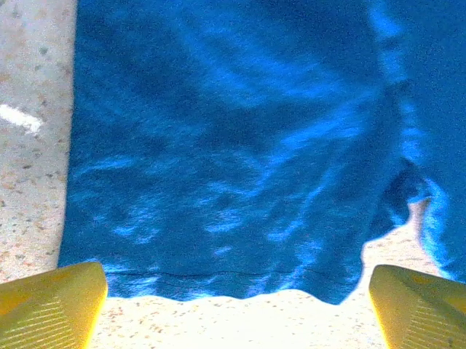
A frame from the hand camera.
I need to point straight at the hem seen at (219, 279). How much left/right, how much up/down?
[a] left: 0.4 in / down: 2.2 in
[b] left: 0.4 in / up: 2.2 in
a

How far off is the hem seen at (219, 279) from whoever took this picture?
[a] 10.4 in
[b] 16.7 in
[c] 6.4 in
c

